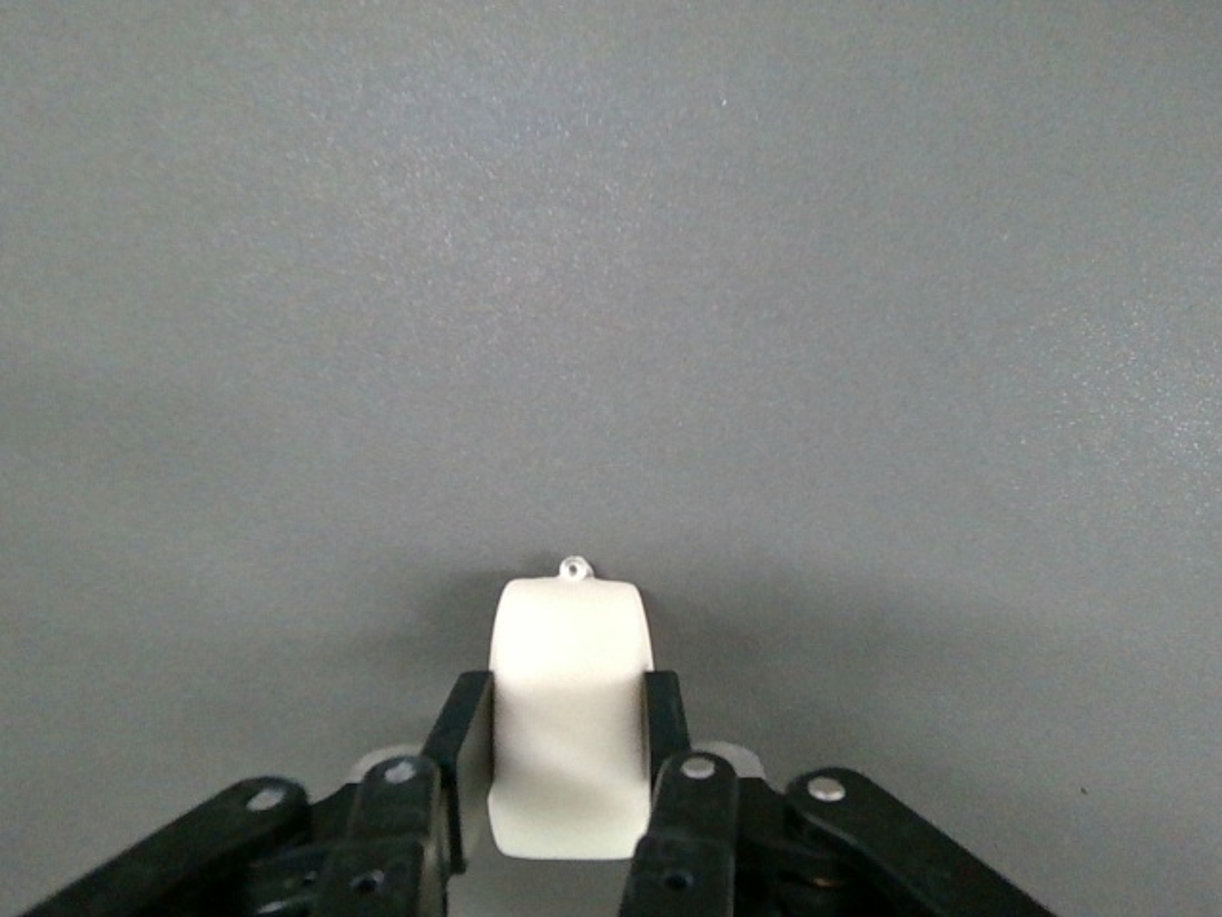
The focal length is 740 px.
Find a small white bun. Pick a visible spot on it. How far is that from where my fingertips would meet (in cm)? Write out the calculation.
Where the fingertips would meet: at (570, 746), depth ≈ 16.4 cm
Small white bun: at (566, 686), depth ≈ 15.1 cm
Ahead = object depth − fingertip depth = 15.1 − 16.4 = -1.3 cm
Right of the fingertips ≈ 0.0 cm
Down from the fingertips ≈ -1.7 cm
Distance = √(ahead² + right² + down²) = √((-1.3)² + 0.0² + (-1.7)²) = 2.1 cm
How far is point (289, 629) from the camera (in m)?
0.19
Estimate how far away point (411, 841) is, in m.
0.10
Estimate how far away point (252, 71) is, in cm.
17.5
